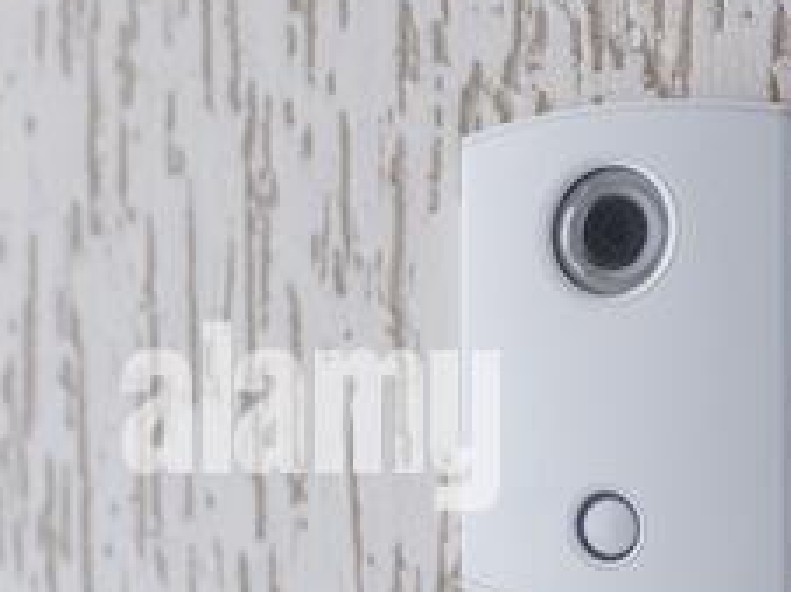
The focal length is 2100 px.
open gripper how much for the doorbell camera lens located at 610,232 in cm? Use a full sentence.
=> The real width of the doorbell camera lens located at 610,232 is roughly 3.0 centimetres.
Looking at this photo, what's the depth of the doorbell camera lens located at 610,232 in cm? Use a full sentence.
=> Judging by eye, the doorbell camera lens located at 610,232 is 50.5 centimetres from the camera.
What's the as-the-crow-flies distance from the doorbell housing located at 642,359 to the doorbell camera lens located at 610,232 in cm? Use a full sentence.
=> The real-world distance between the doorbell housing located at 642,359 and the doorbell camera lens located at 610,232 is approximately 3.3 centimetres.
Report the depth value at the doorbell housing located at 642,359. Report lengths in cm. Use a full sentence.
=> Along the camera's viewing axis, the doorbell housing located at 642,359 is 49.5 centimetres out.
